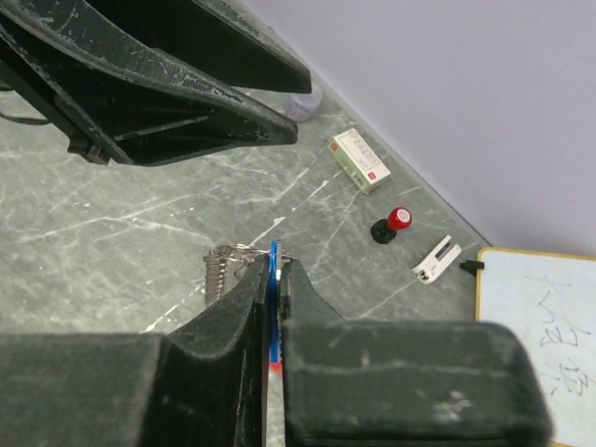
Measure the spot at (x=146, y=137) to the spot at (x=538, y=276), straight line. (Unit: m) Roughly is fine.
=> 0.68 m.
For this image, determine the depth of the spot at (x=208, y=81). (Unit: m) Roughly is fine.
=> 0.15 m.
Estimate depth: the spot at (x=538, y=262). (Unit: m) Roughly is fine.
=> 0.67 m.
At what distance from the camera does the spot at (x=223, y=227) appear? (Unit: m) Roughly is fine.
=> 0.60 m.
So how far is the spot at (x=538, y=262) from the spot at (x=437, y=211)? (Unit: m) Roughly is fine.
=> 0.19 m.
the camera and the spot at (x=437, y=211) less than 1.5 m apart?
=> Yes.
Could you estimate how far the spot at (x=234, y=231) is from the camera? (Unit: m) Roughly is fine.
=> 0.61 m.
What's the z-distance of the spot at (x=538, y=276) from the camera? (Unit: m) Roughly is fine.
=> 0.66 m.
